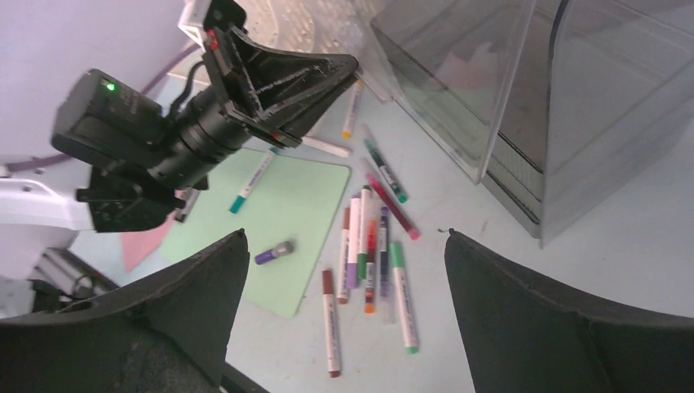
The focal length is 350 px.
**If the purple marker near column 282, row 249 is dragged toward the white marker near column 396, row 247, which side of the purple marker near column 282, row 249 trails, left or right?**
left

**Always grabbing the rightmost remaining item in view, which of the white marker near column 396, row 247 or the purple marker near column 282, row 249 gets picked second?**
the purple marker

